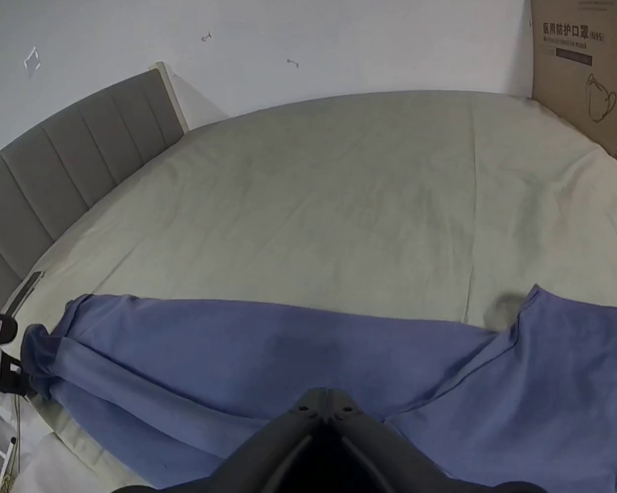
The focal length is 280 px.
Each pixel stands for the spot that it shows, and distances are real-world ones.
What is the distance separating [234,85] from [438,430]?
4.254 ft

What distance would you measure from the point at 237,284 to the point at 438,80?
1.04 meters

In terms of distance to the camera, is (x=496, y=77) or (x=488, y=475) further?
(x=496, y=77)

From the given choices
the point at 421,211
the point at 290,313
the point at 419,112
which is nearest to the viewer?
the point at 290,313

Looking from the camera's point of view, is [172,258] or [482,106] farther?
[482,106]

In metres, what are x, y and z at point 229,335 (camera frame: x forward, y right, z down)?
(0.202, -0.061, 0.067)

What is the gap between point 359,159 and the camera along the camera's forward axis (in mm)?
455

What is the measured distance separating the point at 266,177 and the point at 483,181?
347mm

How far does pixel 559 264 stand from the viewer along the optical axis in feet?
0.66

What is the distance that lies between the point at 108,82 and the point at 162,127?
0.60 metres

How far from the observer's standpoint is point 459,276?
0.740ft

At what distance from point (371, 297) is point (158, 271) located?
27.7cm

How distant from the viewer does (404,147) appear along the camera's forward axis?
46.4cm

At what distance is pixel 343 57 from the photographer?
90.6cm

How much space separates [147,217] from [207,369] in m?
0.42

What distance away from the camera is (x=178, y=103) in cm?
114.7

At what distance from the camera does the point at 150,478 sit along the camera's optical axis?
0.422 ft

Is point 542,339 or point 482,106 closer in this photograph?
point 542,339

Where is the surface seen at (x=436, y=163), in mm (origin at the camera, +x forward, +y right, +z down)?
(396, 196, -133)

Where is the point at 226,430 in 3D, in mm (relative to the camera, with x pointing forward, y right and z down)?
(150, -55, 117)

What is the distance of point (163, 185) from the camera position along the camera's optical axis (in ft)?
2.03

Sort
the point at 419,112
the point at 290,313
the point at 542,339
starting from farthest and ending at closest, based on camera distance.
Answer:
the point at 419,112
the point at 290,313
the point at 542,339

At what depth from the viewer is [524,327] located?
140 millimetres
